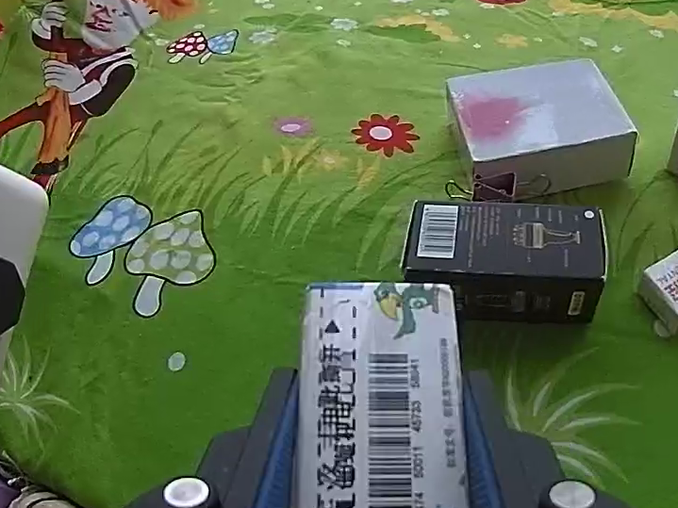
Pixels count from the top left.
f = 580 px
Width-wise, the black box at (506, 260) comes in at 0.052 meters.
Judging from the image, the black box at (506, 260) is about 0.084 meters long.
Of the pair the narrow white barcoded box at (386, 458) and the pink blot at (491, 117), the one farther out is the pink blot.
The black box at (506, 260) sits 0.231 meters from the camera.
